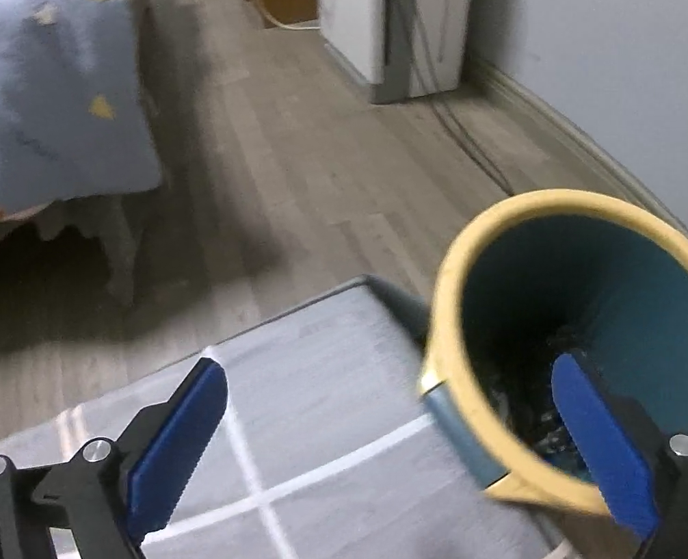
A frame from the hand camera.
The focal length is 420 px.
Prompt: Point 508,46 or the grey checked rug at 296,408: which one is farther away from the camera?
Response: Point 508,46 is the farther one.

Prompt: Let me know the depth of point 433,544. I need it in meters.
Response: Depth: 0.199 m.

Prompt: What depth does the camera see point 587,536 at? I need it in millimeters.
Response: 356 mm from the camera.

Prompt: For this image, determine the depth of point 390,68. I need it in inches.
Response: Looks like 32.1 in.

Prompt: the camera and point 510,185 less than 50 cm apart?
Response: no

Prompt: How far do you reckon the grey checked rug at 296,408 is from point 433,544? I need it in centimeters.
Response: The distance is about 11.8 cm.

